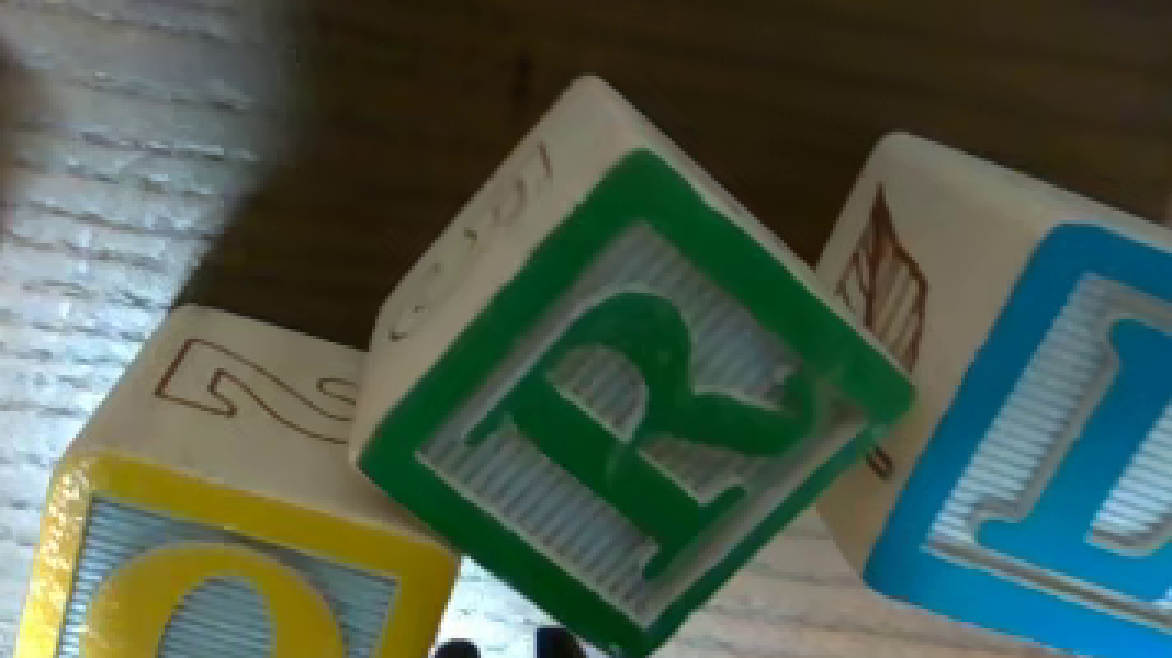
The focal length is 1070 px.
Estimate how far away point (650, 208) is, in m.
0.068
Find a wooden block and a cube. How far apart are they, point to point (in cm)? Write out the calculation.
Wooden block: at (241, 587), depth ≈ 7.8 cm
Cube: at (630, 389), depth ≈ 7.2 cm
Difference across the image ≈ 3.1 cm
Depth difference = 7.8 − 7.2 = 0.6 cm
Distance = √(difference across the image² + depth difference²) = √(3.1² + 0.6²) = 3.2 cm
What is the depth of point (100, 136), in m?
0.096
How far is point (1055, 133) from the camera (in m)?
0.097
